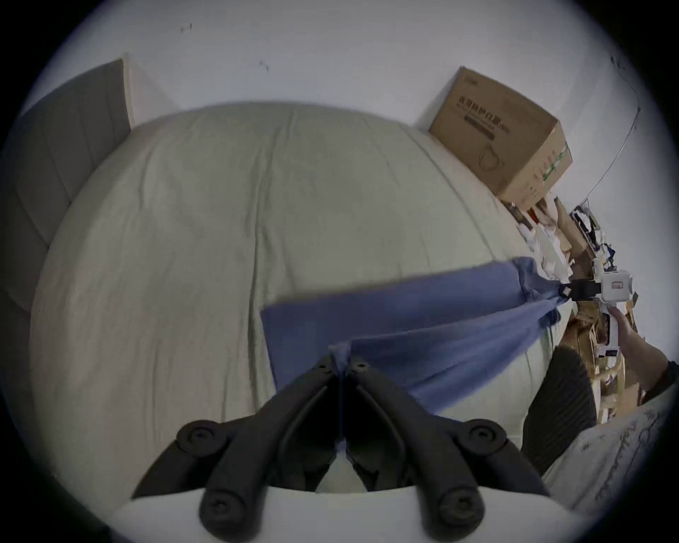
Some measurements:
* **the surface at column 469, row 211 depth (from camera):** 41.4 centimeters.
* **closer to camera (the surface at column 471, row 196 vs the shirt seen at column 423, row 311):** The shirt seen at column 423, row 311.
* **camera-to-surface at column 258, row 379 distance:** 15.3 centimeters.
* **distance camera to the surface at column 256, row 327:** 17.6 centimeters.
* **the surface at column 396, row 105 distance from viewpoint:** 77.1 centimeters.
